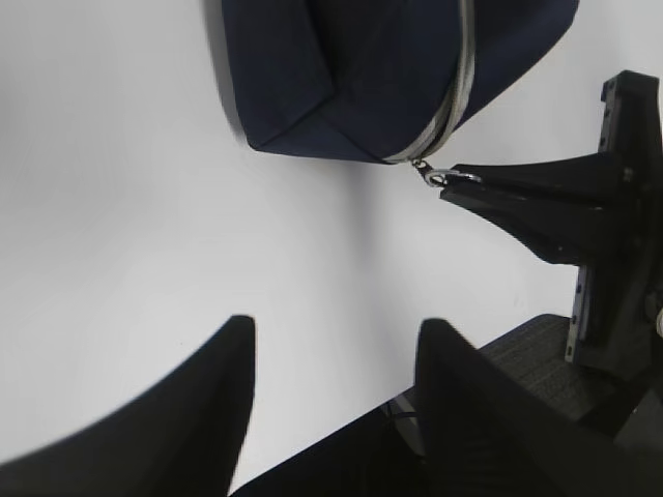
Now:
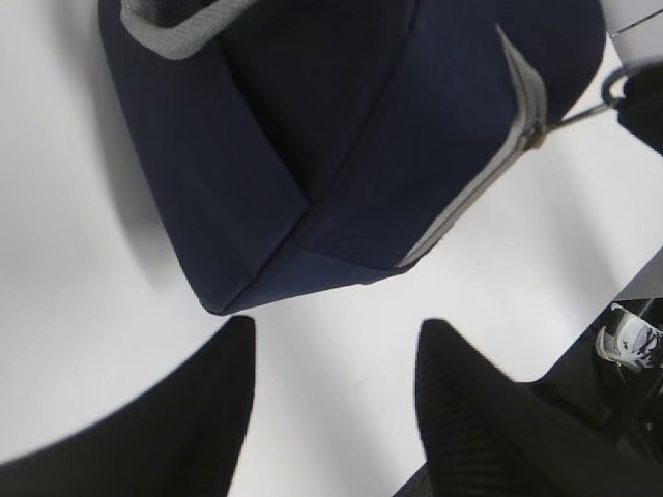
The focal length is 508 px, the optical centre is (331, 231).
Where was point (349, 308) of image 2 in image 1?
[406, 213]
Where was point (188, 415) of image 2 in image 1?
on the gripper
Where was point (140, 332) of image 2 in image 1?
[225, 195]
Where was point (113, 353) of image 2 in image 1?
[202, 207]
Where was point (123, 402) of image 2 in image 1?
[206, 247]
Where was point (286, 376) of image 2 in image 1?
[340, 258]
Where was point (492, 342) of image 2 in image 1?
[537, 272]
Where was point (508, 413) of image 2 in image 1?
on the gripper
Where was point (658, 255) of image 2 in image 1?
out of view
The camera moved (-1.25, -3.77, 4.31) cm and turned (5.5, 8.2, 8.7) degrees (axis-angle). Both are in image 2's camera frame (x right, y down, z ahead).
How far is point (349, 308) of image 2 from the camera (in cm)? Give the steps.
Same point in image 1: (406, 213)
Lens distortion: small
Corrected for the turn = (406, 213) rotated by (-5.5, -8.2, -8.7) degrees = (333, 256)
Shift in y = 256 - 308 = -52 px
Pixels from centre = 256 - 231 = 25 px
Depth = (focal length × move down - pixels from centre × move ahead) / shift = (508 × (-3.77) - 25 × 4.31) / (-52) = (-1915.16 - 107.75) / (-52) = -2022.91 / (-52) = 38.9 cm
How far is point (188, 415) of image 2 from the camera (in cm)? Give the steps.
Same point in image 1: it moves with the camera, so can't triangulate
Estimated depth ≈ 7.4 cm
